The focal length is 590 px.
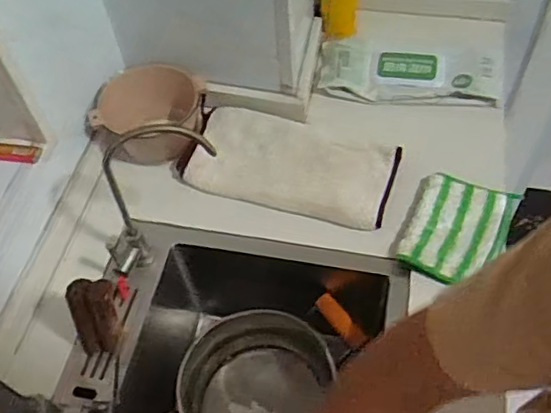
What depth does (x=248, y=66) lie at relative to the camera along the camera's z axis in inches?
44.89

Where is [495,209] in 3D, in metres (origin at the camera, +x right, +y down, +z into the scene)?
(0.295, 0.004, 0.792)

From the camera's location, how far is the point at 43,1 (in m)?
0.792

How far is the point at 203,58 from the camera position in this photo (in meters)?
1.134

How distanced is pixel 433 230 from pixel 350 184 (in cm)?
13.7

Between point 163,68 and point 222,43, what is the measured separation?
244 mm

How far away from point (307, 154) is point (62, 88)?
35.8cm

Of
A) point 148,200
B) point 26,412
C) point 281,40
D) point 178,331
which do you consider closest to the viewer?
point 26,412

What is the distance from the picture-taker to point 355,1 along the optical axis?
3.439ft

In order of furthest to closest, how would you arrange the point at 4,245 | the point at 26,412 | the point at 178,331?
1. the point at 178,331
2. the point at 4,245
3. the point at 26,412

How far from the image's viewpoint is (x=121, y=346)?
0.727m

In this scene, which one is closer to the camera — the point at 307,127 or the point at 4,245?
the point at 4,245

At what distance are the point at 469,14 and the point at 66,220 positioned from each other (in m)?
0.771

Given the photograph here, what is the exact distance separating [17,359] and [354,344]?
427 mm

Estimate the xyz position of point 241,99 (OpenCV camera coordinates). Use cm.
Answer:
(-5.4, -16.6, 92.0)

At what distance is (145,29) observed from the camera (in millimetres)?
1061

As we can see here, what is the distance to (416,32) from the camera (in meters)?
1.044

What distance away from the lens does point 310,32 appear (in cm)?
108.5

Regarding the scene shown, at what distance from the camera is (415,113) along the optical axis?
93.9 centimetres

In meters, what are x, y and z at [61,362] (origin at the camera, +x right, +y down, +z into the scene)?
(-0.270, 0.197, 0.745)

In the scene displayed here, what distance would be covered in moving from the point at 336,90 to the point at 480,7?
1.085 ft

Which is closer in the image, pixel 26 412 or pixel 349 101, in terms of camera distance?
pixel 26 412

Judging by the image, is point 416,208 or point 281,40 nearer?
point 416,208
